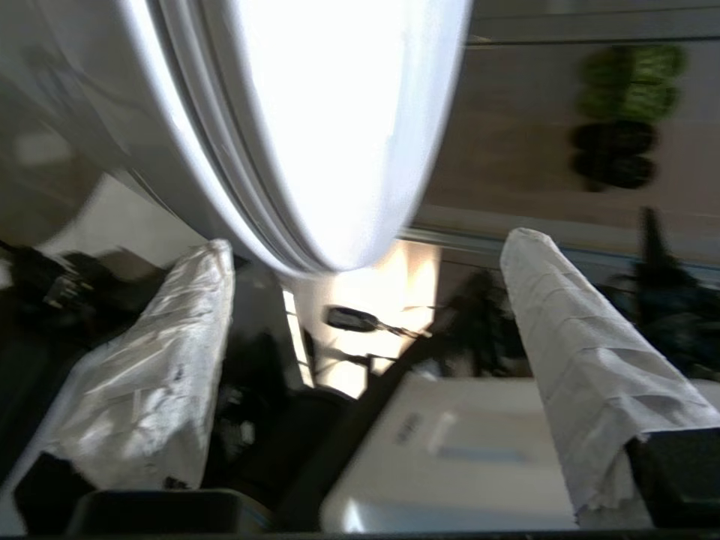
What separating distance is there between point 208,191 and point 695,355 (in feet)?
1.914

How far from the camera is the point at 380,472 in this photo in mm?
370

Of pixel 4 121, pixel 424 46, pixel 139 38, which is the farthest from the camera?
pixel 4 121

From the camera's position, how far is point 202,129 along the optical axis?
212 mm

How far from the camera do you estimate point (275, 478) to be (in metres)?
0.425

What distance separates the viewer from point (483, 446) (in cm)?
37.6

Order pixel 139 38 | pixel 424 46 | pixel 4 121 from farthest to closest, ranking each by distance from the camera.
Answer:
pixel 4 121, pixel 424 46, pixel 139 38

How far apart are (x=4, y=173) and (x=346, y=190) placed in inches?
17.68

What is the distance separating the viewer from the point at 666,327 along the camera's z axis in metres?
0.582

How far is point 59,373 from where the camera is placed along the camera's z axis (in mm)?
363

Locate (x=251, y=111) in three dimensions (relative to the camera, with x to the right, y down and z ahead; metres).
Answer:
(-0.045, -0.066, 0.201)

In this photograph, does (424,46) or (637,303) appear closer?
(424,46)

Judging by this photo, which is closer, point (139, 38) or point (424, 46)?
point (139, 38)

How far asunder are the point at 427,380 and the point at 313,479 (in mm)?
151

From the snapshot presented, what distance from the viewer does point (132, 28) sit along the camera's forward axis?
179mm

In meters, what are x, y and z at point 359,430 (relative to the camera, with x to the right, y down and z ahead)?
(-0.001, 0.141, 0.429)

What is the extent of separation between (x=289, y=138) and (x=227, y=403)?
0.423 m

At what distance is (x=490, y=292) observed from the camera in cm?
67.7

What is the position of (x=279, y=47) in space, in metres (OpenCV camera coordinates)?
(-0.034, -0.092, 0.200)

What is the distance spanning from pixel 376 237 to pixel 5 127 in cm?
45.4

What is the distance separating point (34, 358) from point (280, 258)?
0.836 feet

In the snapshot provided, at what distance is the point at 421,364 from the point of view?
0.515 m
